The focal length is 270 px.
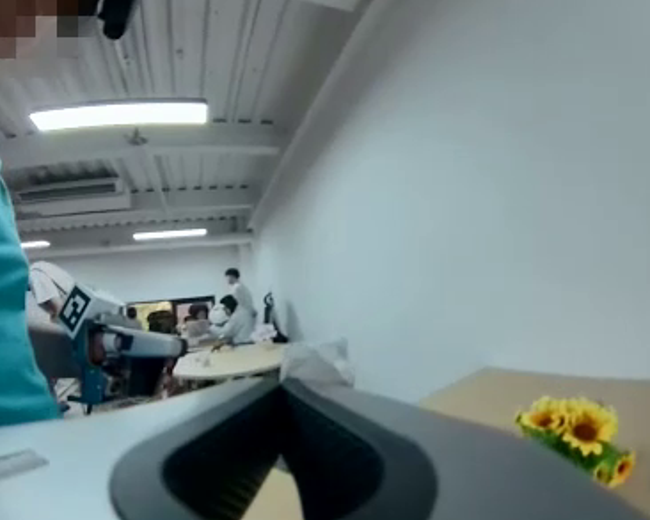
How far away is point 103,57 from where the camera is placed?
1.20 m

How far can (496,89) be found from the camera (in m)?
0.81

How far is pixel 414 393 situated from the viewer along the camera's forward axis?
4.612 feet

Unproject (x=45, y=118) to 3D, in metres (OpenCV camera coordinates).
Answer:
(-1.626, -0.861, 0.948)

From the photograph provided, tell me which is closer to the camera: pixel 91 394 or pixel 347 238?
pixel 91 394

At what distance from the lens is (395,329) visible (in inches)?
60.35

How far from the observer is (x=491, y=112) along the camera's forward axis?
859mm

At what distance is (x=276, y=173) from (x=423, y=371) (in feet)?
7.81

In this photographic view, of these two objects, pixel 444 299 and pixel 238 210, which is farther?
pixel 238 210

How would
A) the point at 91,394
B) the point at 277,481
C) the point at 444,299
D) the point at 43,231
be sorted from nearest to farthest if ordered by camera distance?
the point at 91,394 < the point at 277,481 < the point at 444,299 < the point at 43,231

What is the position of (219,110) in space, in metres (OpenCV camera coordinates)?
(-0.955, -1.411, 2.174)

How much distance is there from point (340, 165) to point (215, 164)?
6.755 feet

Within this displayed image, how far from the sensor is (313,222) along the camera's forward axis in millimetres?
2339

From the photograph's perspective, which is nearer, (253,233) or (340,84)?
(340,84)

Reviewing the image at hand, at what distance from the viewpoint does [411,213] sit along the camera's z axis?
1.33 m

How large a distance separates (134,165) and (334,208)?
2.62 metres

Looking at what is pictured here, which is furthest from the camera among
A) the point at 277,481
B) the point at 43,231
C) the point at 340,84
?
the point at 43,231

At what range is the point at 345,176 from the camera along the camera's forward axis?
5.920 ft

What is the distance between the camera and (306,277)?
2615mm

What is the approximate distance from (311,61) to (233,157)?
172.7 centimetres

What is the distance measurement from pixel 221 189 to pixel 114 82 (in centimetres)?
244.6

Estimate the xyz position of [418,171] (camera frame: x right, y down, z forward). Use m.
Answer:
(0.456, -0.422, 1.248)

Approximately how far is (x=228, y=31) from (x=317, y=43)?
0.63m
